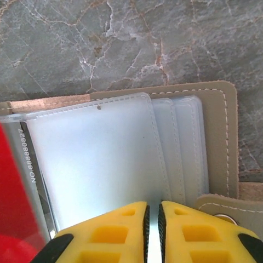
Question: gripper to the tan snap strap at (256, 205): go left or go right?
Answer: Right

